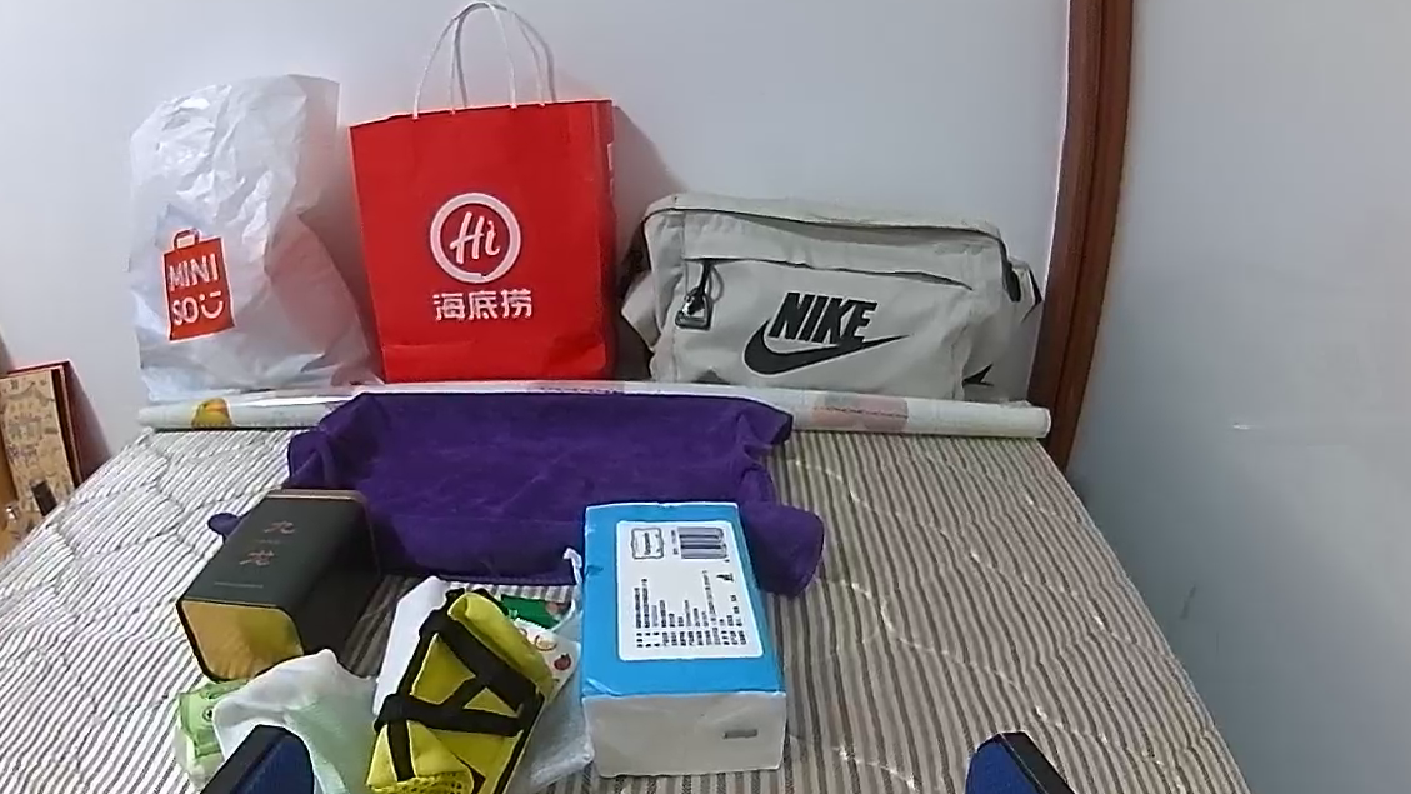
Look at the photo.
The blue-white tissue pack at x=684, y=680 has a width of 85 mm.
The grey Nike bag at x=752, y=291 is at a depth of 647 mm.
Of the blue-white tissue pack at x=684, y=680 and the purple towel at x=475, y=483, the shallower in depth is the blue-white tissue pack.
